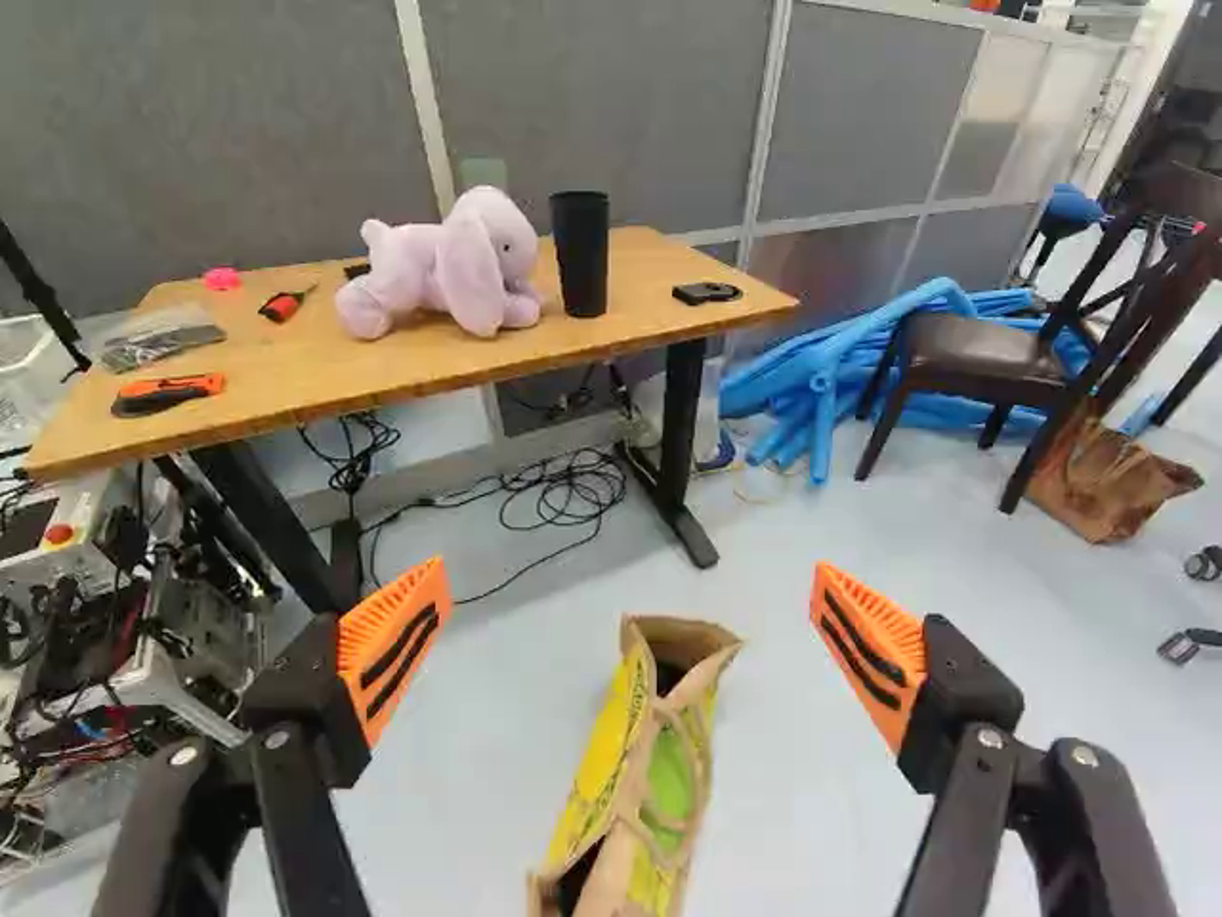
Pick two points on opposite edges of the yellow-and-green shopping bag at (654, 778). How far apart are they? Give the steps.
True size ≈ 21.8 cm
Edges: (582, 759), (709, 793)
Apparent size = sqrt((709 - 582)^2 + (793 - 759)^2) = 131 px
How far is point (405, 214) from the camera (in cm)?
102.3
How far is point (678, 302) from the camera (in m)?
0.78
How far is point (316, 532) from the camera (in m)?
1.32
